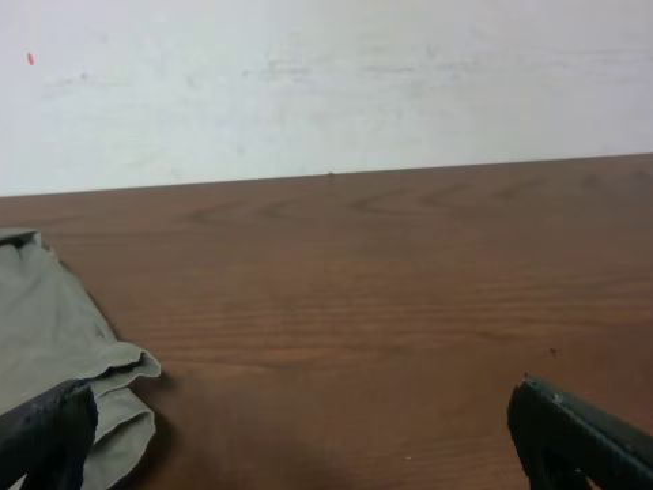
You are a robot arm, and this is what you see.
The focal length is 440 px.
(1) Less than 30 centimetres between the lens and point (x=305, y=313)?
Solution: no
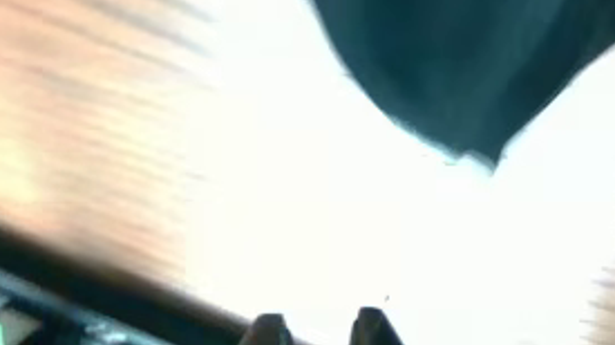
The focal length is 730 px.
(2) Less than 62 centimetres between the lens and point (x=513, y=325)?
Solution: yes
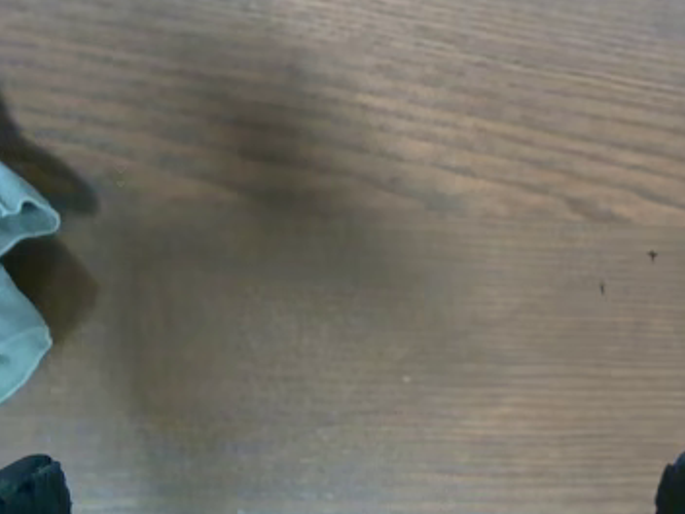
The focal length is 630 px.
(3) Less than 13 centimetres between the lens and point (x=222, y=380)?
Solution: no
